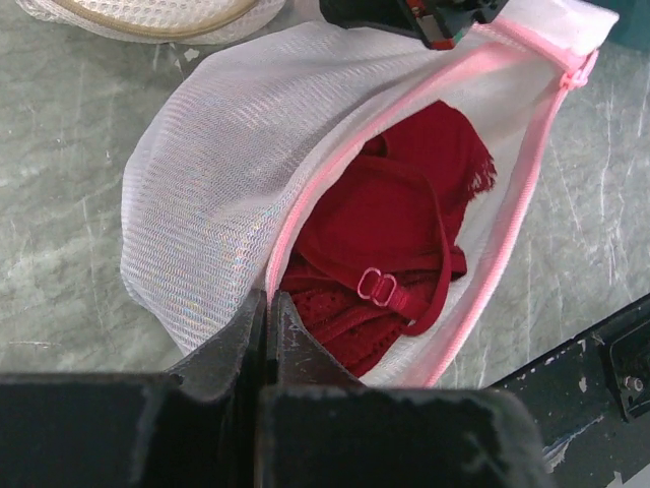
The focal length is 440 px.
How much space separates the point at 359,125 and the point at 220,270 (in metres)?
0.070

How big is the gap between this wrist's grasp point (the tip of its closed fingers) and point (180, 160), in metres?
0.062

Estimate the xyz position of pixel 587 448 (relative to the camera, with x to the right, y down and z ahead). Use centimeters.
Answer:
(20.3, 15.9, 35.4)

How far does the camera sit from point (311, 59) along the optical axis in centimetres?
18.0

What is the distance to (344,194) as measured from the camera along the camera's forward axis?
0.565 ft

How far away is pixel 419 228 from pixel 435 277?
19mm

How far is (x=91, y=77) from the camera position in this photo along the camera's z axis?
21.2 centimetres

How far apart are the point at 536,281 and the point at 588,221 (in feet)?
0.276

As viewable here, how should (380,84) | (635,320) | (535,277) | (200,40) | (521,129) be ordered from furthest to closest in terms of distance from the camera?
(635,320), (535,277), (200,40), (521,129), (380,84)

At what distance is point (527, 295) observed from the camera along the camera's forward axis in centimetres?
34.4

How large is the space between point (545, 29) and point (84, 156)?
0.210 m

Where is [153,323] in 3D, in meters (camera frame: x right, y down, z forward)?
(-0.088, 0.041, 0.217)

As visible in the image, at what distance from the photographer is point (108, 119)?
0.704 ft

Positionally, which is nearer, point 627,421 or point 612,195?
point 627,421

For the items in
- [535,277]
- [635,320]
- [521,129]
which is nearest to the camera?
[521,129]

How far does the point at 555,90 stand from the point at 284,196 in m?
0.121

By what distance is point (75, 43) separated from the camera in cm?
21.0

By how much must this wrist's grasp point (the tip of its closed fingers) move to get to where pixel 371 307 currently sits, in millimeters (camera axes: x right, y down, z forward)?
(35, 5, 13)

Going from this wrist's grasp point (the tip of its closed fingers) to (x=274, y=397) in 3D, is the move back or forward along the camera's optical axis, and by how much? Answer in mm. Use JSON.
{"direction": "back", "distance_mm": 115}

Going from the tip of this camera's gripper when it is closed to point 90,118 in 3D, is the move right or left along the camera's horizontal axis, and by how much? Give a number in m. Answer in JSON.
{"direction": "left", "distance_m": 0.100}

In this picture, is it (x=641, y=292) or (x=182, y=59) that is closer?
(x=182, y=59)

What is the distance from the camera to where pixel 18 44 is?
0.650 ft

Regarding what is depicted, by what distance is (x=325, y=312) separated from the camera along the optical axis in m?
0.161

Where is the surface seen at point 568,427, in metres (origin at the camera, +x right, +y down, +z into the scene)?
(0.186, 0.141, 0.349)

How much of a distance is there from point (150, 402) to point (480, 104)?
192 mm

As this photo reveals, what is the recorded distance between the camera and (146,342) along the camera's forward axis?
21.4 centimetres

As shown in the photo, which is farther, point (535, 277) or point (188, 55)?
point (535, 277)
